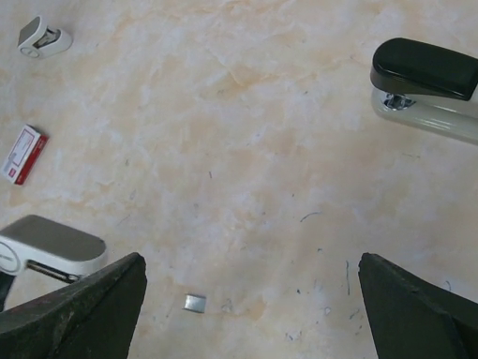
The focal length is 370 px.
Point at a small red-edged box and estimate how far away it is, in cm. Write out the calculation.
Location: (27, 147)
Edges: (9, 180), (36, 131)
Span in pixels = sqrt((36 - 9)^2 + (180 - 131)^2) = 56 px
Real span: about 6.7 cm
Depth = focal length * real span / span in pixels = 370 * 6.7 / 56 = 44.3 cm
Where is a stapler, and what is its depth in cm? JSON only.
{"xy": [434, 88], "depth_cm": 21.9}
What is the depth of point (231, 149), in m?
0.33
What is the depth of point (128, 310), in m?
0.13
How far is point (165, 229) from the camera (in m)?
0.34
